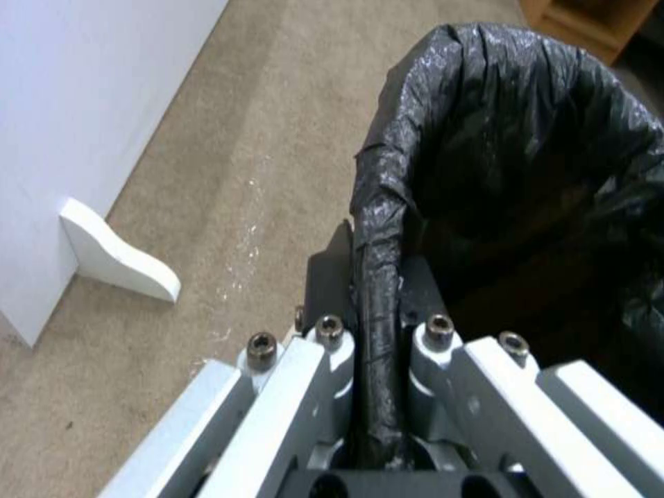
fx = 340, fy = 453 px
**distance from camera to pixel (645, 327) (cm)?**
18.5 cm

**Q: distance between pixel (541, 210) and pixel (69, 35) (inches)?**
18.8 in

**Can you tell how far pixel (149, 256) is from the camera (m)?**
0.479 m

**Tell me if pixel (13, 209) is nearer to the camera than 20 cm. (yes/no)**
no

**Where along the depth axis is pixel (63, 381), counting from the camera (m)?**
0.424 m

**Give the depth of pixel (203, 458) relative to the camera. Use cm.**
6.7 cm

